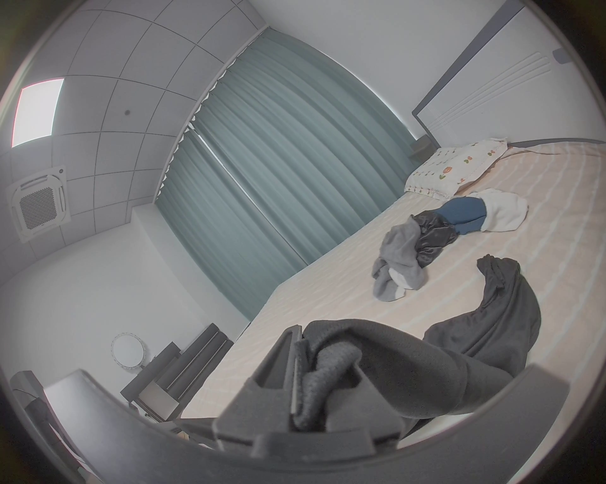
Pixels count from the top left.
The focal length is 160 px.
In terms of distance to the camera, which is greater: the spot at (233, 150) or the spot at (268, 272)? Return JSON. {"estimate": "spot at (268, 272)"}
The spot at (187, 220) — depth (centimetres)? Return JSON. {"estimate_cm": 222}
camera to the spot at (212, 179) distance pls
Give it in centimetres. Return JSON. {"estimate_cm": 186}
Could you tell me how far apart the spot at (203, 217) and the spot at (224, 302) really are (centimetres)? Return JSON. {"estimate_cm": 141}
If I'm looking through this camera, how far away is the spot at (224, 302) (centimetres)? Return JSON. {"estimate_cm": 248}
Is the spot at (329, 193) or is the spot at (203, 217) the farther one from the camera? Return JSON. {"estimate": "spot at (203, 217)"}
what is distance between the spot at (268, 272) and the spot at (233, 150)
Give it in centimetres. Return JSON. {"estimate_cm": 157}
